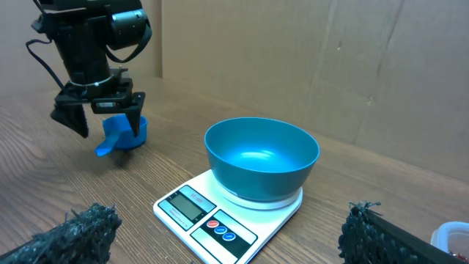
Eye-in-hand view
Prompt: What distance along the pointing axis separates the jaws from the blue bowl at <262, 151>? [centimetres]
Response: ~30.0 cm.

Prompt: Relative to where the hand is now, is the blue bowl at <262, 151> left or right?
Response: Right.

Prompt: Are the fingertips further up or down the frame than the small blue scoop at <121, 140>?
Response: Down.

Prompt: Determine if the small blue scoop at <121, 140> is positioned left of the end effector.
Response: Yes.

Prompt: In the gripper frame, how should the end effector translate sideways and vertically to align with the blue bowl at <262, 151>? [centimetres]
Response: 5.2 cm right; 13.9 cm down.

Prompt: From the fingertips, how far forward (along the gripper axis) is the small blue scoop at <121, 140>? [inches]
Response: ~13.6 in.

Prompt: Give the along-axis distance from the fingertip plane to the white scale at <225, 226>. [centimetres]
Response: ~15.4 cm.

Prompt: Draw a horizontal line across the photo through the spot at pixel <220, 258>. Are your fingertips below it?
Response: No.

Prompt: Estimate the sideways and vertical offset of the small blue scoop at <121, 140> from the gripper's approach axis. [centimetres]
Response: 22.3 cm left; 14.1 cm down.

